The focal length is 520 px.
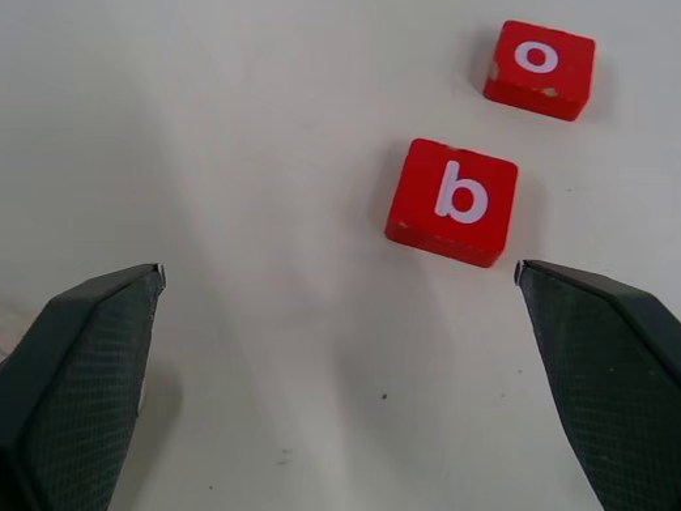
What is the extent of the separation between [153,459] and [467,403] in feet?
0.23

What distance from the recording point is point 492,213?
0.14 metres

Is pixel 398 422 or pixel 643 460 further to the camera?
pixel 398 422

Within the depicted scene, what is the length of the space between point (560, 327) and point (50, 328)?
0.08m

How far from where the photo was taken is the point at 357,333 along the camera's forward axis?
0.13 m

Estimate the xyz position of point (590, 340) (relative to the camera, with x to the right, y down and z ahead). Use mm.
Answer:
(38, 13, 81)

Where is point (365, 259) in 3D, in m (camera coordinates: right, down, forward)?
(0.006, 0.001, 0.138)

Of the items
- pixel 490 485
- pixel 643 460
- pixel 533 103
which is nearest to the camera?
pixel 643 460

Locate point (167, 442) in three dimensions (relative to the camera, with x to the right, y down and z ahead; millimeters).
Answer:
(-38, 41, 113)

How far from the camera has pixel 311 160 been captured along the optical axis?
151mm

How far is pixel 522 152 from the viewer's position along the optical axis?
15.7 cm

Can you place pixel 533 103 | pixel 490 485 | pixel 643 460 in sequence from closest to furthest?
pixel 643 460, pixel 490 485, pixel 533 103

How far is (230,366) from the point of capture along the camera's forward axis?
12.2cm

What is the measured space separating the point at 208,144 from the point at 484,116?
8.6 centimetres

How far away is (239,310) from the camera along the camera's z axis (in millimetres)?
129

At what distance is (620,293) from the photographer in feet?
0.26

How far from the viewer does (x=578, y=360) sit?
3.32 inches

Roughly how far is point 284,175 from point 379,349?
0.06 meters

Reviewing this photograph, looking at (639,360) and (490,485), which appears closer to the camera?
(639,360)

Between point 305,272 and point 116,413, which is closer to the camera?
point 116,413

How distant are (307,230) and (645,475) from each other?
93mm

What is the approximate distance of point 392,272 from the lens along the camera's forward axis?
13.6cm

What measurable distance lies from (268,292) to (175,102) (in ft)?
0.23
